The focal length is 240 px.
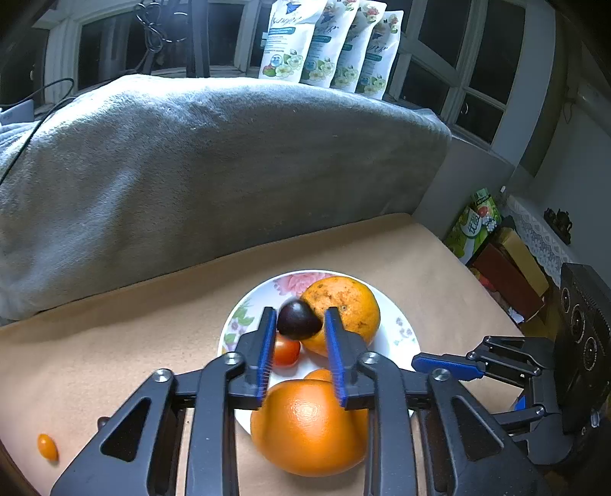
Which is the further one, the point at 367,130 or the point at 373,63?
the point at 373,63

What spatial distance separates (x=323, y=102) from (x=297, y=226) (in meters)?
0.147

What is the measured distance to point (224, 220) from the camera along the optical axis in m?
0.212

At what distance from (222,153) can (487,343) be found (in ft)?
0.868

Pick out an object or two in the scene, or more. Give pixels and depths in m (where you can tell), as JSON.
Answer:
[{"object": "dark plum", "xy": [298, 321], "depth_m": 0.114}, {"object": "kumquat", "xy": [48, 446]}, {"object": "flowered white plate", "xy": [397, 324], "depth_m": 0.215}, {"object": "grey blanket-covered backrest", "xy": [191, 172], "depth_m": 0.159}, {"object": "red tomato", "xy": [286, 351], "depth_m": 0.180}]

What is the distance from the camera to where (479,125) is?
1.234 meters

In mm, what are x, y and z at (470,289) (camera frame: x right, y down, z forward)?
(275, 59, 305)

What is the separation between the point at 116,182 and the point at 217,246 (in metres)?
0.122

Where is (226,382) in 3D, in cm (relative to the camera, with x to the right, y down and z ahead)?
(-2.5, 4.3, 6.8)

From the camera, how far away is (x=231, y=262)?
247 millimetres

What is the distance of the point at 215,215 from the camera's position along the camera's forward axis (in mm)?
201

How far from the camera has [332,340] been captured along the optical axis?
9.3 cm

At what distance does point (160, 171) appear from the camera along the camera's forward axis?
0.143 meters

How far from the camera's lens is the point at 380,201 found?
0.343 m

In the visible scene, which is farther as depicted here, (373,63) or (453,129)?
(453,129)

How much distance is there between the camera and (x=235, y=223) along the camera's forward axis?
224 mm

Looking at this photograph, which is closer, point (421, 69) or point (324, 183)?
point (324, 183)

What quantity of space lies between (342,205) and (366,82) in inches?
12.01
